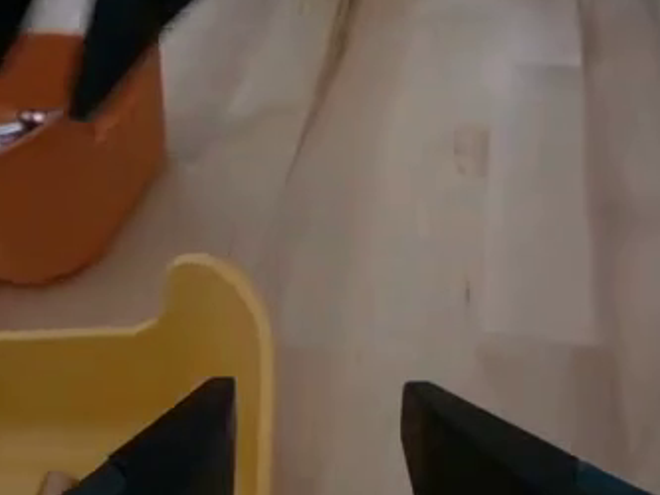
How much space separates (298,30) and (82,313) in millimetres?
243

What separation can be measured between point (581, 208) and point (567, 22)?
0.540 ft

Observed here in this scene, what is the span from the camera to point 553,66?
0.371 meters

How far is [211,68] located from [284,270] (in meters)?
0.176

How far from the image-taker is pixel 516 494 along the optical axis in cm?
7.0

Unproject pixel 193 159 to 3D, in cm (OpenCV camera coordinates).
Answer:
(-7.1, -4.5, 32.7)

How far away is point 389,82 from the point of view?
368mm

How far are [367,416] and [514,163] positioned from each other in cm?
15.3

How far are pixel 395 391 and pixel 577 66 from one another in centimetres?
23.2

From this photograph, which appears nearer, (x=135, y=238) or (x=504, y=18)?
(x=135, y=238)

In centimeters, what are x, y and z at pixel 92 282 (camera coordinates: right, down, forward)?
(-10.4, 1.5, 27.0)

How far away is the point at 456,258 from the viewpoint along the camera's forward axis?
0.271 meters

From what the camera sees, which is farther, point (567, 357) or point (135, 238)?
point (135, 238)

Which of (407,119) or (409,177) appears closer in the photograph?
(409,177)

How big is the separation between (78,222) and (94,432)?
0.291 feet

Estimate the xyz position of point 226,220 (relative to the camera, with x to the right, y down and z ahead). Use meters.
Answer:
(-0.048, -0.012, 0.294)

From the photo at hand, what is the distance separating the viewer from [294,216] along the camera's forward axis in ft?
0.962

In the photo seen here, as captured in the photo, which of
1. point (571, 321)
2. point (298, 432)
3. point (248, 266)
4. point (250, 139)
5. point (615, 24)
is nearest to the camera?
point (298, 432)

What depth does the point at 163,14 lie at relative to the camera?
0.202 m

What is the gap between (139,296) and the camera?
26.3 centimetres

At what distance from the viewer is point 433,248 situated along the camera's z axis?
10.89 inches

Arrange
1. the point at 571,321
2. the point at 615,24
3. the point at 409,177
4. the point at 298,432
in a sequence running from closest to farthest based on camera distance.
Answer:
the point at 298,432
the point at 571,321
the point at 409,177
the point at 615,24

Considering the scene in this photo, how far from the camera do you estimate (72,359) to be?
198 millimetres
